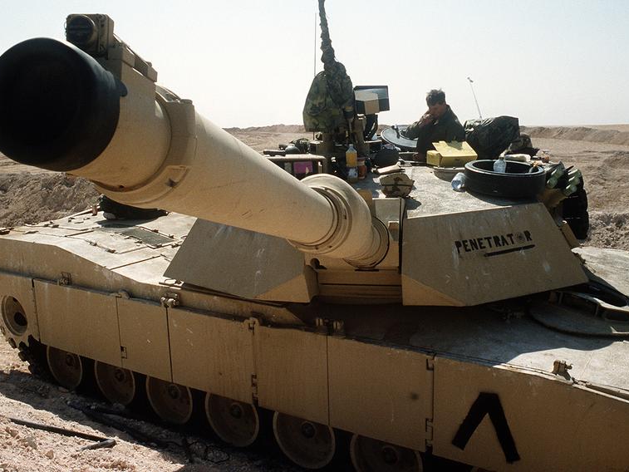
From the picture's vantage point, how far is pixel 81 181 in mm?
21873

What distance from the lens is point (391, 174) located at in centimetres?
698

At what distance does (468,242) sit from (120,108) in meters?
4.59

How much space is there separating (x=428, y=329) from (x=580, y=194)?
3316mm

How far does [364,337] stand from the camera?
6.63 m

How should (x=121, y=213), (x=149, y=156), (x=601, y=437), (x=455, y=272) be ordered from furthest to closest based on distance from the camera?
1. (x=121, y=213)
2. (x=455, y=272)
3. (x=601, y=437)
4. (x=149, y=156)

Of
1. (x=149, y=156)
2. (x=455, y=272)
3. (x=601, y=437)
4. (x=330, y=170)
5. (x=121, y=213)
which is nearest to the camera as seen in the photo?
(x=149, y=156)

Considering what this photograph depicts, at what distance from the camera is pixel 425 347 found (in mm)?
6337

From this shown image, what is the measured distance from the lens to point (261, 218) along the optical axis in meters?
3.93

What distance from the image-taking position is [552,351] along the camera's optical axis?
6060 mm

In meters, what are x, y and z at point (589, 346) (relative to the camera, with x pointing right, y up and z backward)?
(2.52, -1.01, -6.14)

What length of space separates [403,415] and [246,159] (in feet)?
12.3

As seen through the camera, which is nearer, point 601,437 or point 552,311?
point 601,437

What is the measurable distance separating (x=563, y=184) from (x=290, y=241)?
158 inches

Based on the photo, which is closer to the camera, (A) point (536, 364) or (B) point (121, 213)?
(A) point (536, 364)

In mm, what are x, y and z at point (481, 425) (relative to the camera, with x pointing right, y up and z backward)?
(1490, -1687, -5979)

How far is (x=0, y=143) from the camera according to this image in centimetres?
265

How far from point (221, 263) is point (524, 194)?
11.0ft

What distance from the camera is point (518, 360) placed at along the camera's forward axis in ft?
19.4

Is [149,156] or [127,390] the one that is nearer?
[149,156]

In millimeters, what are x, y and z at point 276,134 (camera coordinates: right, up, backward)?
(-2618, 6968, -45801)

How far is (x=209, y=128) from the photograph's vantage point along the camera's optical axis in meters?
3.38

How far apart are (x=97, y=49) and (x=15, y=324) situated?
827cm
